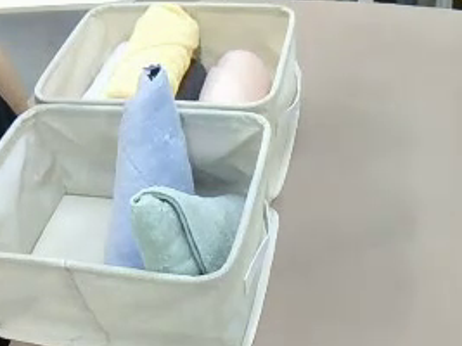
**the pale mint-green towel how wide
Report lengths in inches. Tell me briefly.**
Around 2.6 inches across.

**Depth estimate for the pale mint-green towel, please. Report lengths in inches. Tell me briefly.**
19.2 inches from the camera.

